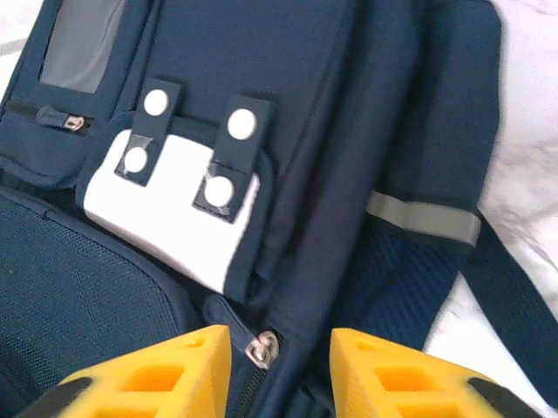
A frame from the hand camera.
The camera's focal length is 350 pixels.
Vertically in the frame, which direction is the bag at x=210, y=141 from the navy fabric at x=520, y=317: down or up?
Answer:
up
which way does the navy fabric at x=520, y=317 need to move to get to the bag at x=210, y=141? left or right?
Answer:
left
